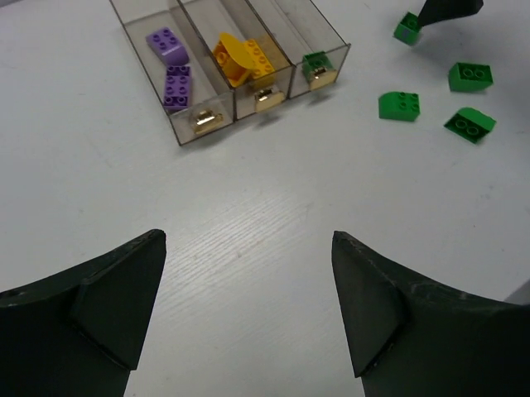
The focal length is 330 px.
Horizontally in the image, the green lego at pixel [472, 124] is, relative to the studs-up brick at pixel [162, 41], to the right.
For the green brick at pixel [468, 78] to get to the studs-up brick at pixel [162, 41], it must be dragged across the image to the left.
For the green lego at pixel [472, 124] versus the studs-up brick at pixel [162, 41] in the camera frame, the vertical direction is down.
